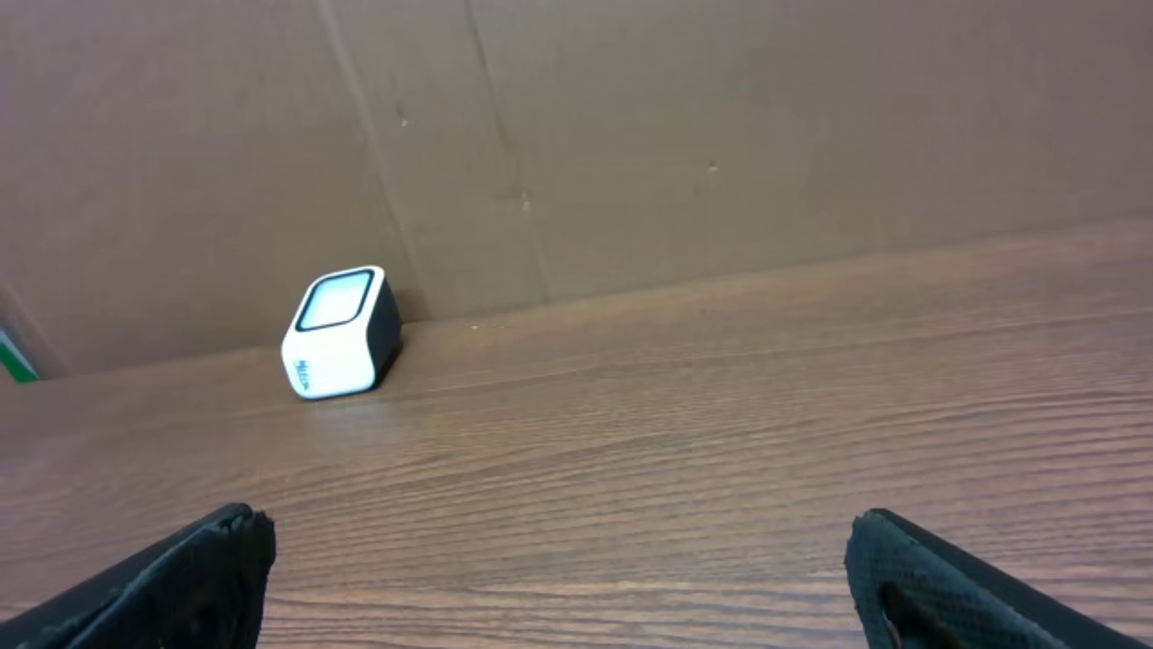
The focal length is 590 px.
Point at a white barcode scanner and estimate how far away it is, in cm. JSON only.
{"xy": [343, 339], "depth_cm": 54.9}
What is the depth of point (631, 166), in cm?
57.8
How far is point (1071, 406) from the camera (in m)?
0.342
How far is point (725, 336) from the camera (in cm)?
50.7
